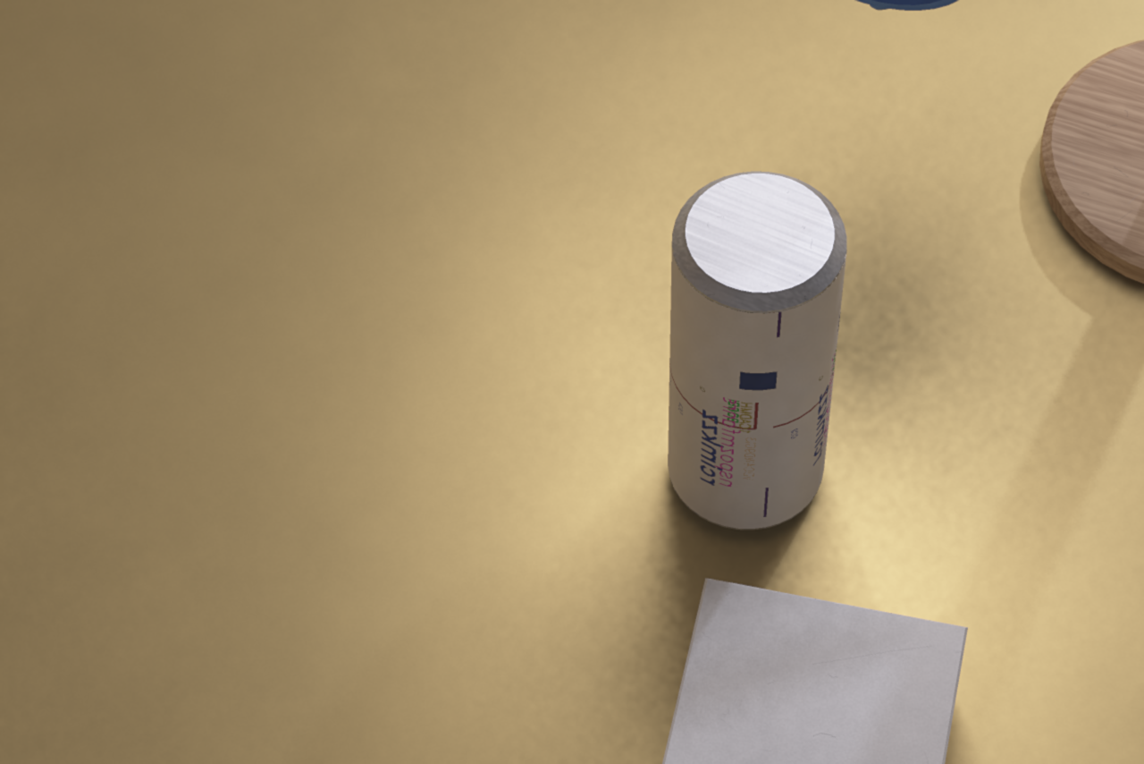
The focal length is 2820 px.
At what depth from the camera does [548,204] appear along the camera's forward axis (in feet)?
3.377

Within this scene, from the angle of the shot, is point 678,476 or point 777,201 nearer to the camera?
point 777,201

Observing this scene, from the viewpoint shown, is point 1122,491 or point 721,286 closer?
point 721,286

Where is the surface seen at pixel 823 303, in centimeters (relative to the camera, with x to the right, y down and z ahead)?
(7.6, -2.4, 85.2)

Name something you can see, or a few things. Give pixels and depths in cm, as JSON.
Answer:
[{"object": "can", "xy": [752, 347], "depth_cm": 85.7}]

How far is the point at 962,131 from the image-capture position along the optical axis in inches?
41.14

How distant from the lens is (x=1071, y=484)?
958 millimetres

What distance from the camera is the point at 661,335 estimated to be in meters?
0.996

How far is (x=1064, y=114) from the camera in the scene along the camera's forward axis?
3.381ft

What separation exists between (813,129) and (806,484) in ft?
0.554

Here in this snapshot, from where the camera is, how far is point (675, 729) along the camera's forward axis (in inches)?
33.76

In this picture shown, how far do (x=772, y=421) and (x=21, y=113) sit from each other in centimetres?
33.6

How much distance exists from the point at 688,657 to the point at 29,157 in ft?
1.112

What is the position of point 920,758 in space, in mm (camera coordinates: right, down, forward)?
(105, 113, 851)

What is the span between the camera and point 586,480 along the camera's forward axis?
0.962 meters

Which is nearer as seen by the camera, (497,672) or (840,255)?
(840,255)

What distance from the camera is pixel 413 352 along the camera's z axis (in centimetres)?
99.3

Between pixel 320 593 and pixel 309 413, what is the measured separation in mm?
72
